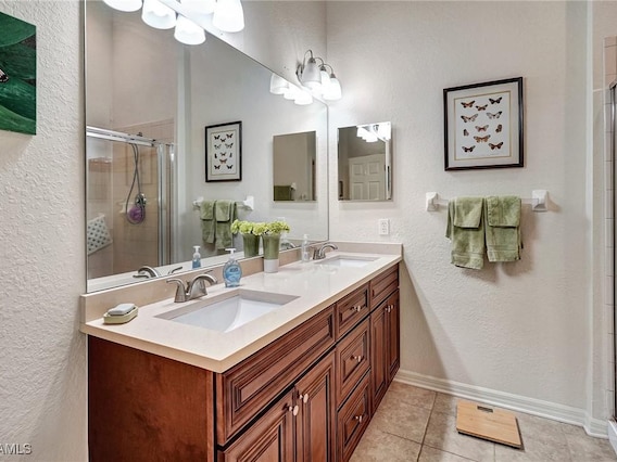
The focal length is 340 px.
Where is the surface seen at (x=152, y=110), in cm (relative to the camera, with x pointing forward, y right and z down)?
(129, -60, -47)

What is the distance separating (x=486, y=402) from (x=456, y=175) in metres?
1.41

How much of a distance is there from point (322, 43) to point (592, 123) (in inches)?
69.2

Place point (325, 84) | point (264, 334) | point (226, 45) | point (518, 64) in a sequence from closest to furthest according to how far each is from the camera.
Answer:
point (264, 334), point (226, 45), point (518, 64), point (325, 84)

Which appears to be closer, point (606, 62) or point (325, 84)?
point (606, 62)

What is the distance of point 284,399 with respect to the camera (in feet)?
3.34

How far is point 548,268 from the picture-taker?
6.31 ft

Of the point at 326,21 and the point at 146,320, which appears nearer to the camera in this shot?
the point at 146,320

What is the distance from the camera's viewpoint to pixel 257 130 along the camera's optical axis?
1.91m

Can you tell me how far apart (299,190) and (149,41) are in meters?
1.22

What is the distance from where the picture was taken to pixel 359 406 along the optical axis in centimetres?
165

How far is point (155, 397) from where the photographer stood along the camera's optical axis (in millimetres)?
909

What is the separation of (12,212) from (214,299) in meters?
0.67

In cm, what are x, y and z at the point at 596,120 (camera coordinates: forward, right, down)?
(172, 145, -55)

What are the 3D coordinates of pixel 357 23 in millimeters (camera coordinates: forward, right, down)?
(2413, 351, -1484)

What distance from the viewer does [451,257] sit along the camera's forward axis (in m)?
2.13

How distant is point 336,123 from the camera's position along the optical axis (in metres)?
2.50

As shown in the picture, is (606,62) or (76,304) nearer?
(76,304)

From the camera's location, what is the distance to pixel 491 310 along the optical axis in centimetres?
207

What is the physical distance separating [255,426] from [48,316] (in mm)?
670

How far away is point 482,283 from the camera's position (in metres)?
2.08

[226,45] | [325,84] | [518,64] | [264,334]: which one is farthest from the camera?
[325,84]

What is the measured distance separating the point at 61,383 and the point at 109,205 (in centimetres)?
56
